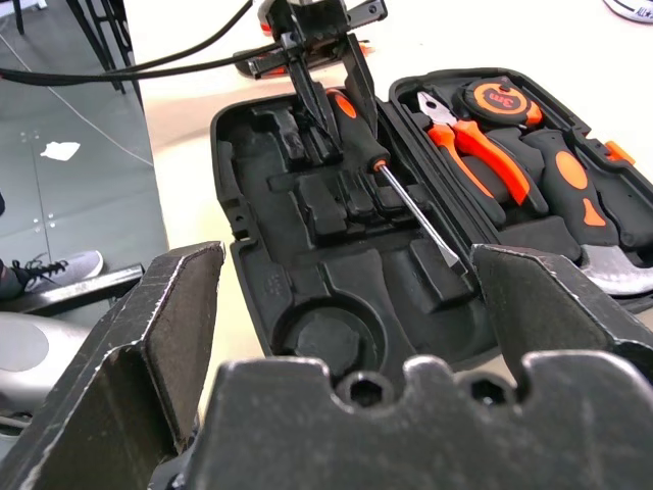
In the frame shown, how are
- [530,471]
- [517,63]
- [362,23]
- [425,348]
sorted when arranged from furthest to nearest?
1. [517,63]
2. [362,23]
3. [425,348]
4. [530,471]

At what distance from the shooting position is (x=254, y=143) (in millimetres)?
320

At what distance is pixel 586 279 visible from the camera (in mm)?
69

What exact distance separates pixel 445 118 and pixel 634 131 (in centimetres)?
21.9

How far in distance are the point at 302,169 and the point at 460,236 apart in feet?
0.408

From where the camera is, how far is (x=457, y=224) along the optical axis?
0.255m

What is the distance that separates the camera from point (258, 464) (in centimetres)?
4.2

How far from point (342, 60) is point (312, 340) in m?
0.223

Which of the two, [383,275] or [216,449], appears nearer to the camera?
[216,449]

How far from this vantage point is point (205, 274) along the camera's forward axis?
0.088 metres

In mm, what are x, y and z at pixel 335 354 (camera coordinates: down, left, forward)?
(59, -7, 213)

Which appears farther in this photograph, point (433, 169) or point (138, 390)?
point (433, 169)

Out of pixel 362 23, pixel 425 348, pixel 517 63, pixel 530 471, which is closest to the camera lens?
pixel 530 471

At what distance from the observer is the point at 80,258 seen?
1160mm

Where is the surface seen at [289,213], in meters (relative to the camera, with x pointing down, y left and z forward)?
(-0.020, 0.023, 0.283)

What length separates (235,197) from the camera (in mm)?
256

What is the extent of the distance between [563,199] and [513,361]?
0.233 meters

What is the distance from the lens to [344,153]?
29.9 centimetres

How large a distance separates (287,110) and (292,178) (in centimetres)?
5.8

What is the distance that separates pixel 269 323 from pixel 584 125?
0.938ft

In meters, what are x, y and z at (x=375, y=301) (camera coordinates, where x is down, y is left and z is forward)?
(0.033, -0.030, 0.227)

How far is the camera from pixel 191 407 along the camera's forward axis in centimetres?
7.1

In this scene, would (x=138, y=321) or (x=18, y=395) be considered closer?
(x=138, y=321)
